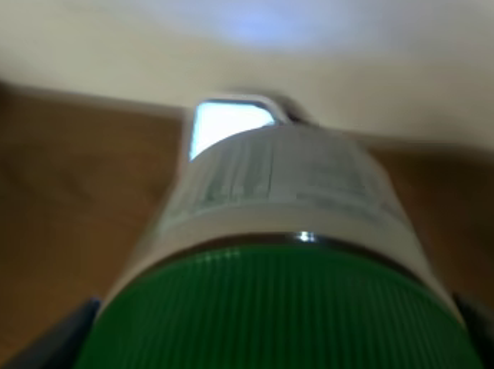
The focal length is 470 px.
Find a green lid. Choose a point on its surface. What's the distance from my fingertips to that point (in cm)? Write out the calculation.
Where the fingertips would meet: pixel (268, 337), depth: about 9.5 cm
Green lid: pixel (259, 333), depth: about 5.6 cm
Forward = object depth - fingertip depth = 5.6 - 9.5 = -3.9 cm
Right of the fingertips: about -0.1 cm
Down from the fingertips: about -1.5 cm
Total distance = sqrt(forward^2 + right^2 + down^2) = sqrt((-3.9)^2 + (-0.1)^2 + (-1.5)^2) = 4.2 cm
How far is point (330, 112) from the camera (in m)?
0.471
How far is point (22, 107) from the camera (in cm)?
58.3
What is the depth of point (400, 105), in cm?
43.3
